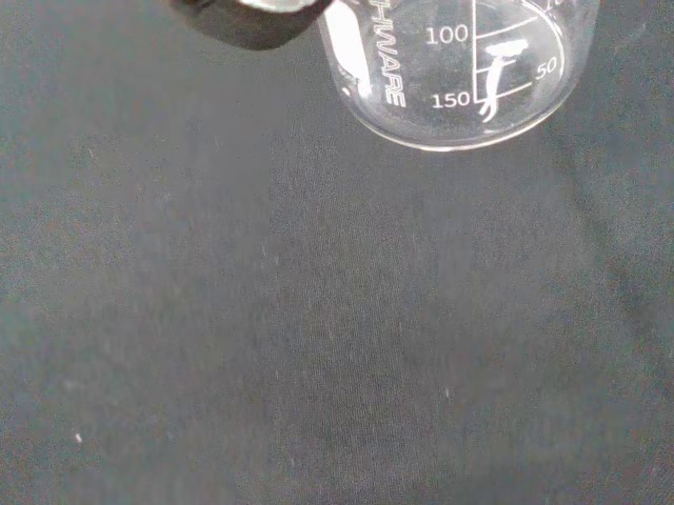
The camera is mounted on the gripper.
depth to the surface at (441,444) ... 18.5 cm
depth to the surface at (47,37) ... 34.6 cm
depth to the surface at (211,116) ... 28.7 cm
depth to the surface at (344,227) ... 23.7 cm
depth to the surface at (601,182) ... 23.0 cm
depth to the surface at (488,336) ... 20.3 cm
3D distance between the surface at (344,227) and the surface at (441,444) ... 8.7 cm
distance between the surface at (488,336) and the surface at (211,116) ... 16.0 cm
